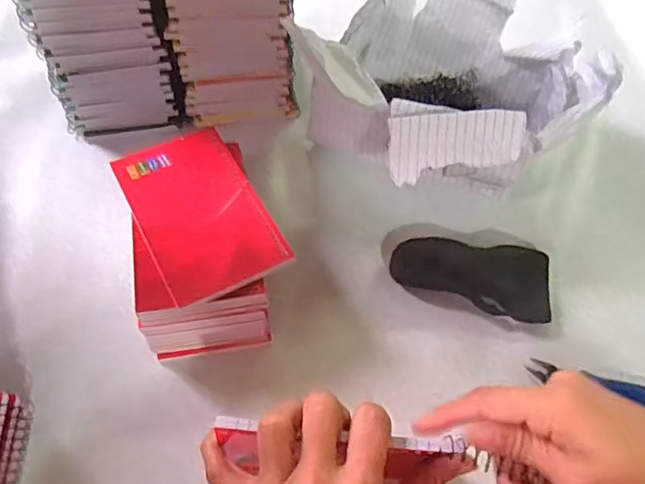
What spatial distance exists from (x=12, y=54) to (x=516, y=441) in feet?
1.813

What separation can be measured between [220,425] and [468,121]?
0.248m

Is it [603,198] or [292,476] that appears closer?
[292,476]

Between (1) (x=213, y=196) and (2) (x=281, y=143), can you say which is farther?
(2) (x=281, y=143)

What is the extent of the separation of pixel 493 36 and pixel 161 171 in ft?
1.012

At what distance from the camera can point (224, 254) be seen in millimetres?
369

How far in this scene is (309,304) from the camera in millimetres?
421

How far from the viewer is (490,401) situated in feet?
0.950

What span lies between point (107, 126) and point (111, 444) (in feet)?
0.889

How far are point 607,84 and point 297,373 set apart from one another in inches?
11.97

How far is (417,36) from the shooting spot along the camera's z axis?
51.5 centimetres

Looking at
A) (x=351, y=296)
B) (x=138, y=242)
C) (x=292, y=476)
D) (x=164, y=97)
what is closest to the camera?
(x=292, y=476)

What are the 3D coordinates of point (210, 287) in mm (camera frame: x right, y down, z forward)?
(-70, 29, 355)

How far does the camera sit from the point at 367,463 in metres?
0.281

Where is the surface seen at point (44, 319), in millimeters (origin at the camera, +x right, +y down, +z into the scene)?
(-202, 56, 410)

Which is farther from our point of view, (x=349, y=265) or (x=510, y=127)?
(x=349, y=265)

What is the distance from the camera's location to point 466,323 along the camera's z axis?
419 mm

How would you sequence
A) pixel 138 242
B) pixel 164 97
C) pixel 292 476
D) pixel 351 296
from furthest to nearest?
pixel 164 97
pixel 351 296
pixel 138 242
pixel 292 476

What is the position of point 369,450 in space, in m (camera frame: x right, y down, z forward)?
(0.023, 0.105, 0.284)

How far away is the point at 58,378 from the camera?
38.8cm

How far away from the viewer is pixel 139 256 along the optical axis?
0.367 m

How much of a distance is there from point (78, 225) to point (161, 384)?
0.154 m

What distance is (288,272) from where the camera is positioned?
1.418 feet
